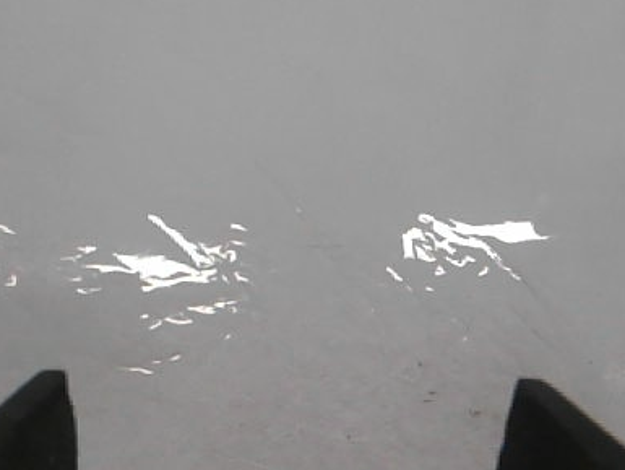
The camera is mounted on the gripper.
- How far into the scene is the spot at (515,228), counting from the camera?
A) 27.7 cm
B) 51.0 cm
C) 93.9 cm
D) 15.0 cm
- A
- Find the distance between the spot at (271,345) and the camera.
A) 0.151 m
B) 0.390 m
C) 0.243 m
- C
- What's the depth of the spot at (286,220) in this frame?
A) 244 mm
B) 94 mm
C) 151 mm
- A
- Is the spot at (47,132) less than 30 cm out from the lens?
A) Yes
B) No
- A
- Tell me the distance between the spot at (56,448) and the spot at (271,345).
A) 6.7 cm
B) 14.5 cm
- B
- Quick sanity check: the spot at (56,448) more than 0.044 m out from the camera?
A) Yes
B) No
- A
